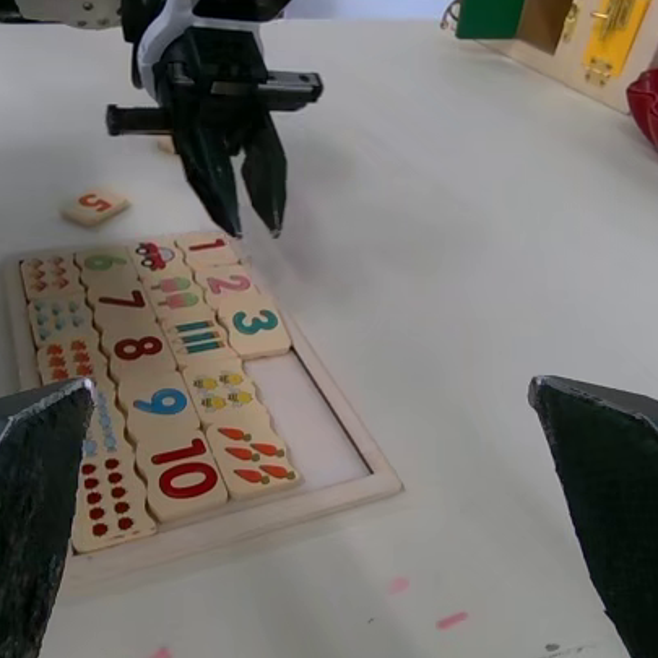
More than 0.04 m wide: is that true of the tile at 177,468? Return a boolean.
false
